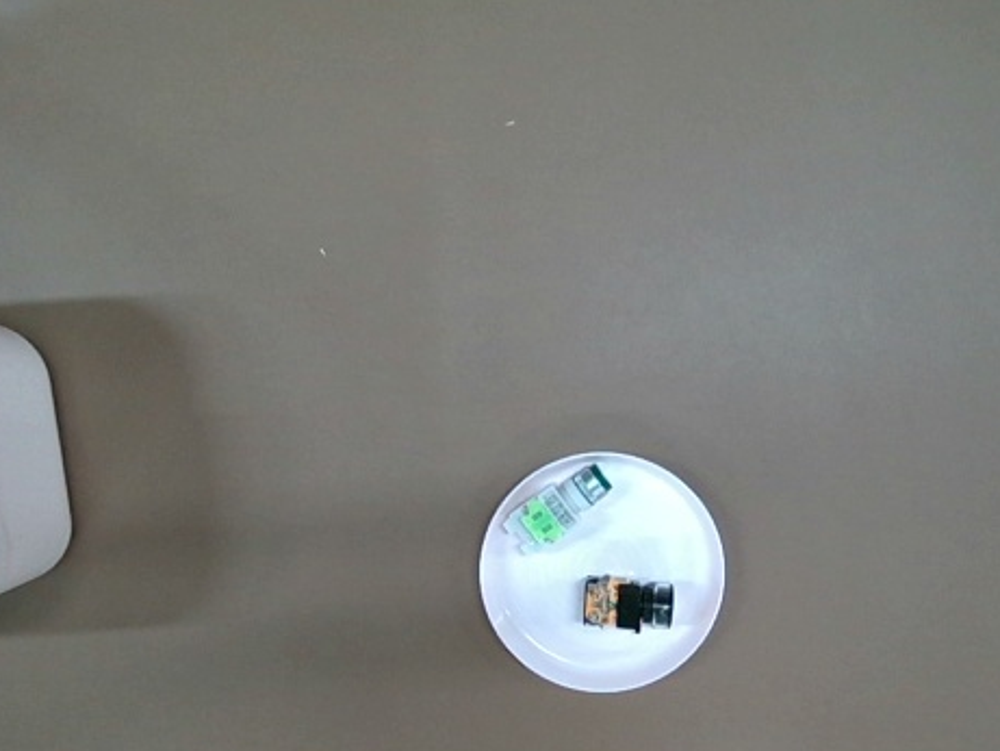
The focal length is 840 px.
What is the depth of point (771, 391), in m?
0.628
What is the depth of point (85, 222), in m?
0.629
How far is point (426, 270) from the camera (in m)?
0.625
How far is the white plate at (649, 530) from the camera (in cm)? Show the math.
Real span ≈ 18.4 cm
Edge pixels: (480, 571), (723, 571)
Apparent span = 723 - 480 = 243 px
Depth = focal length × real span / apparent span = 840 × 18.4 / 243 = 63.6 cm
